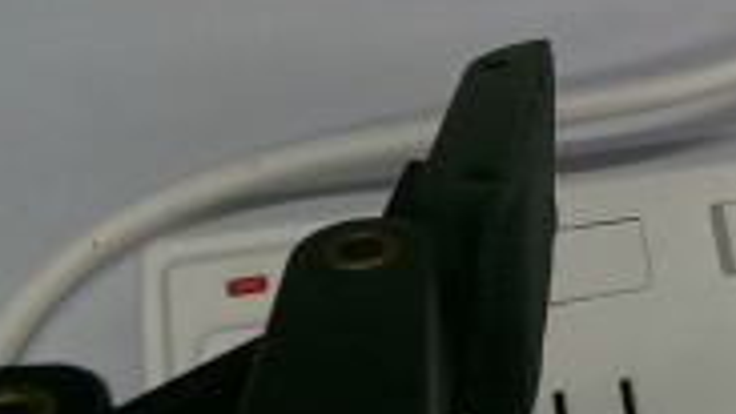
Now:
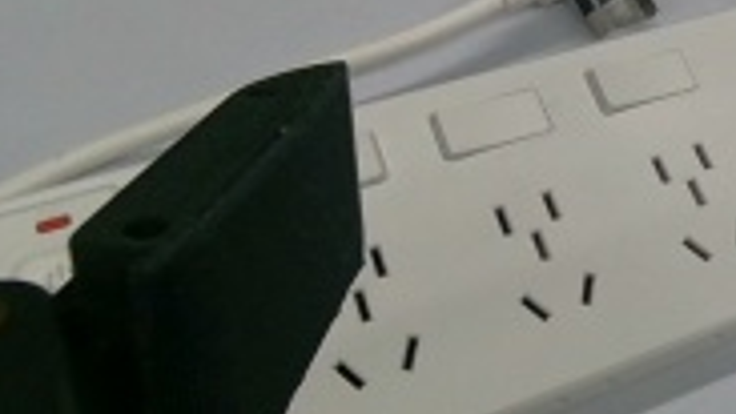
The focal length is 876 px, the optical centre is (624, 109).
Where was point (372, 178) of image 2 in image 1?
[634, 285]
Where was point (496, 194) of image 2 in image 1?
out of view
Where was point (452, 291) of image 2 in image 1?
out of view
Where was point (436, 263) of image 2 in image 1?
out of view
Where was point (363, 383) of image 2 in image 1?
out of view
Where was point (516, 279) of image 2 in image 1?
out of view
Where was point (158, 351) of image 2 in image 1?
on the gripper
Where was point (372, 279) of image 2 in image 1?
out of view
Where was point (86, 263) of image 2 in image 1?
on the gripper
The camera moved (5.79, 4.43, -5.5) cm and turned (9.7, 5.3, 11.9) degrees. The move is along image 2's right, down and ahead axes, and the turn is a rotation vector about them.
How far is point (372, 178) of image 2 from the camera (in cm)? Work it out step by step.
In image 1: (634, 285)
Lens distortion: small
Without the rotation = (634, 285) rotated by (-9.7, -5.3, -11.9) degrees = (606, 448)
Shift in y = 448 - 178 = 270 px
Pixels from centre = 448 - 109 = 339 px
Depth = (focal length × move down - pixels from centre × move ahead) / shift = (876 × 4.43 - 339 × (-5.5)) / 270 = (3880.68 - (-1864.5)) / 270 = 5745.18 / 270 = 21.3 cm
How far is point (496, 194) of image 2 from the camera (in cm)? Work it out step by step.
In image 1: out of view, so can't triangulate
Estimated depth ≈ 21.8 cm
